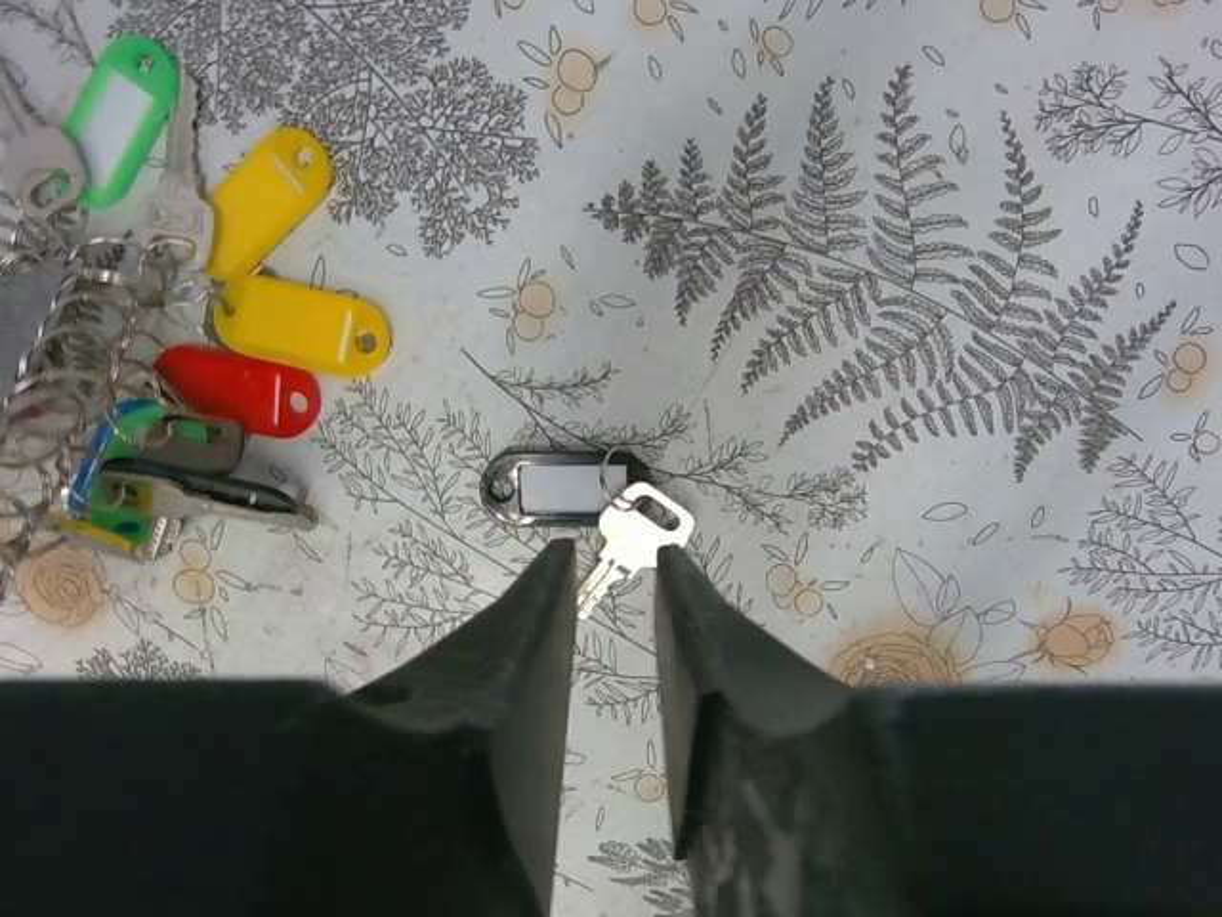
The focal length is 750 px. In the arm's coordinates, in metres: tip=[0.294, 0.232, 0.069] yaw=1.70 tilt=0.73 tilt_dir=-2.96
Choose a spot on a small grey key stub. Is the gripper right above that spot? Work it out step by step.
Small grey key stub: at (634, 535)
Going straight down, the gripper lands at: (628, 500)
Error right in the picture ≈ 0.002 m
Error up in the picture ≈ -0.010 m
Picture right, in the arm's axes = (cos(yaw), sin(yaw)) = (cos(1.70), sin(1.70)) = (-0.129, 0.992)
Picture up, in the arm's axes = (-sin(yaw), cos(yaw)) = (-0.992, -0.129)
Move = error right · picture right + error up · picture up = 0.002 · (-0.129, 0.992) + (-0.010) · (-0.992, -0.129) = (0.010, 0.003) m
New position = tip + move = (0.294, 0.232) + (0.010, 0.003) = (0.304, 0.235) m
Length of the move = √(0.010² + 0.003²) = 0.010 m
Lined up (within 0.02 m)? 0.010 < 0.02, so yes
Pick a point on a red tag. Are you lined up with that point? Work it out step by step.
Red tag: at (273, 400)
Going straight down, the gripper lands at: (628, 500)
Error right in the picture ≈ -0.098 m
Error up in the picture ≈ 0.029 m
Picture right, in the arm's axes = (cos(yaw), sin(yaw)) = (cos(1.70), sin(1.70)) = (-0.129, 0.992)
Picture up, in the arm's axes = (-sin(yaw), cos(yaw)) = (-0.992, -0.129)
Move = error right · picture right + error up · picture up = -0.098 · (-0.129, 0.992) + 0.029 · (-0.992, -0.129) = (-0.016, -0.101) m
New position = tip + move = (0.294, 0.232) + (-0.016, -0.101) = (0.278, 0.131) m
Length of the move = √((-0.016)² + (-0.101)²) = 0.102 m
Lined up (within 0.02 m)? 0.102 ≥ 0.02, so no
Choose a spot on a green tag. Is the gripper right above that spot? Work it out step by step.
Green tag: at (125, 104)
Going straight down, the gripper lands at: (628, 500)
Error right in the picture ≈ -0.135 m
Error up in the picture ≈ 0.108 m
Picture right, in the arm's axes = (cos(yaw), sin(yaw)) = (cos(1.70), sin(1.70)) = (-0.129, 0.992)
Picture up, in the arm's axes = (-sin(yaw), cos(yaw)) = (-0.992, -0.129)
Move = error right · picture right + error up · picture up = -0.135 · (-0.129, 0.992) + 0.108 · (-0.992, -0.129) = (-0.090, -0.148) m
New position = tip + move = (0.294, 0.232) + (-0.090, -0.148) = (0.204, 0.084) m
Length of the move = √((-0.090)² + (-0.148)²) = 0.173 m
Lined up (within 0.02 m)? 0.173 ≥ 0.02, so no
